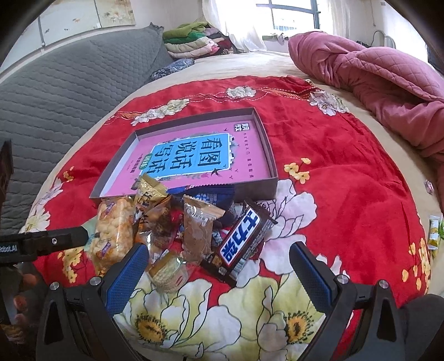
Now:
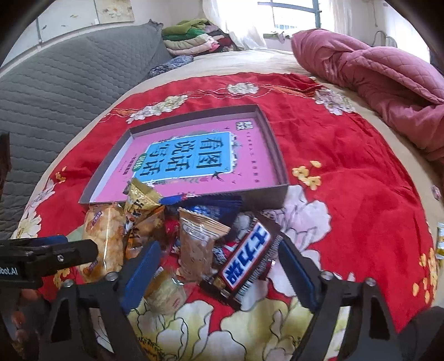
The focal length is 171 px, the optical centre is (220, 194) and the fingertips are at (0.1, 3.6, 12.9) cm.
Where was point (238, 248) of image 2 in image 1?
[233, 230]
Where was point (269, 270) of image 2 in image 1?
[261, 251]
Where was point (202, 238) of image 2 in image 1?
[202, 220]
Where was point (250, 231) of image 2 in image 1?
[243, 216]
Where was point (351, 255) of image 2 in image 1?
[337, 241]
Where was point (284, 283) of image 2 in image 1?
[275, 262]
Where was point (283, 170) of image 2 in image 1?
[274, 165]
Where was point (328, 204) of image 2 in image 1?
[315, 195]
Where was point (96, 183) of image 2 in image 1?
[105, 181]
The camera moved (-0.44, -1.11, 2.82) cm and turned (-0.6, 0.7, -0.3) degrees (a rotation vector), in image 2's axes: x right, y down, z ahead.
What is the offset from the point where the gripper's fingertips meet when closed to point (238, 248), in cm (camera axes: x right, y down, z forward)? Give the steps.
In image 1: (233, 230)
Lens distortion: small
With the camera's turn undone = (233, 230) rotated by (0.6, -0.7, 0.3) degrees = (231, 228)
Disparity in y = 228 - 248 = -20 px
Pixels from centre = 228 - 194 = 34 px
Depth = (focal length * move down - pixels from centre * move ahead) / disparity = (171 * (-1.11) - 34 * 2.82) / (-20) = (-189.81 - 95.88) / (-20) = -285.69 / (-20) = 14.3 cm
Right of the camera: about 1.6 cm
Down from the camera: about 4.7 cm
From the fingertips = (right, down, depth) - fingertips = (1.6, 4.7, 14.3) - (0.1, 3.6, 12.9) = (1.5, 1.1, 1.4) cm
Would the fingertips close on that exact spot? maybe
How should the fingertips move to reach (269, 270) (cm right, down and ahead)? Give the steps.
In image 1: (261, 251)
Lens distortion: too large to triangulate
Depth by eye: about 14.1 cm
Right of the camera: about 4.5 cm
Down from the camera: about 7.0 cm
From the fingertips = (right, down, depth) - fingertips = (4.5, 7.0, 14.1) - (0.1, 3.6, 12.9) = (4.4, 3.4, 1.2) cm
Would the fingertips close on that exact spot? no
